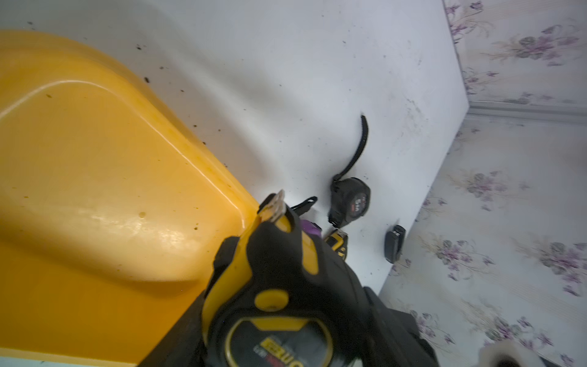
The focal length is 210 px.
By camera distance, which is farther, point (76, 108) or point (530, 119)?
point (530, 119)

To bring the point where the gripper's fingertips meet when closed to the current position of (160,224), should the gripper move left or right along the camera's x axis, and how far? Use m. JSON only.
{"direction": "left", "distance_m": 0.132}

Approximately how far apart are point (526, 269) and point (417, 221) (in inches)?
10.22

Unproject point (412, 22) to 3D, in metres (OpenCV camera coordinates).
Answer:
(0.204, -0.248, 0.343)

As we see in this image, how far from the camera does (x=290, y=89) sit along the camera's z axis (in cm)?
24.9

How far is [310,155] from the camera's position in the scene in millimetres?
302

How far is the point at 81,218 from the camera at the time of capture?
17.0cm

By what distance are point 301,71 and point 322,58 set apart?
3.6 cm

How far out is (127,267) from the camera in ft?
0.67

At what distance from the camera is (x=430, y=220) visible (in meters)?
0.69

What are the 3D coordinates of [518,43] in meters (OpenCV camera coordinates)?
(0.483, -0.273, 0.434)

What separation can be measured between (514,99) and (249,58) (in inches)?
29.80

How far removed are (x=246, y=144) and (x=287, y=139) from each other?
0.190 feet

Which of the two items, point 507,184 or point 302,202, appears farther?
point 507,184

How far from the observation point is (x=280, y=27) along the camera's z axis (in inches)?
8.63

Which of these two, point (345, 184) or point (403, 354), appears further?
point (345, 184)

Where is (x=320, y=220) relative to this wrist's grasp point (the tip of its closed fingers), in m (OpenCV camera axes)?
(0.052, 0.016, 0.268)

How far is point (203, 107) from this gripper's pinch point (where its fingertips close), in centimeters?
17.9

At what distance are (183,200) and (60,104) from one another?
0.363 feet

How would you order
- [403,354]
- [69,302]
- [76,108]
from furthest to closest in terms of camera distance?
[69,302], [76,108], [403,354]

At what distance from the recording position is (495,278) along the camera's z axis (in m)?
0.55

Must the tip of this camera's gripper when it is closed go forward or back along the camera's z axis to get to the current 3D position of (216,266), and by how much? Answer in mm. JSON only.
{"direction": "back", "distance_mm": 23}

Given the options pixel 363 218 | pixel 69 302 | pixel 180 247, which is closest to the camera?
pixel 69 302

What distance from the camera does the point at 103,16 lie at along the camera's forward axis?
5.73 inches

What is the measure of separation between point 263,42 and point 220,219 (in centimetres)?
18.9

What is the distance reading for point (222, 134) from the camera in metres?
0.22

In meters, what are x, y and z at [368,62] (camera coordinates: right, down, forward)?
(0.119, -0.169, 0.312)
